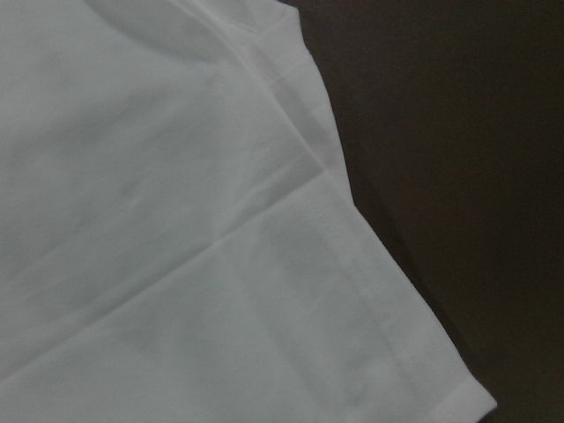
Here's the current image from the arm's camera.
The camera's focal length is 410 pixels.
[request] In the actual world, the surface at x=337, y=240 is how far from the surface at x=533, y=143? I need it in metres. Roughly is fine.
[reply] roughly 0.10 m
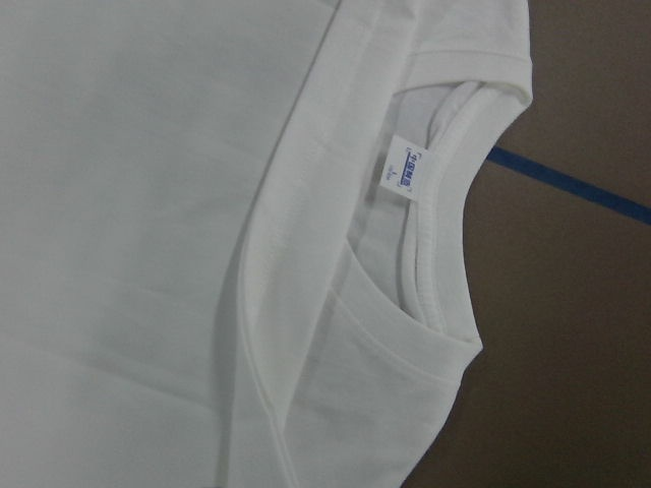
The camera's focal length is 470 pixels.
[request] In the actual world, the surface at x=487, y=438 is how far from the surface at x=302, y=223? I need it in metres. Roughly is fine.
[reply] roughly 0.14 m
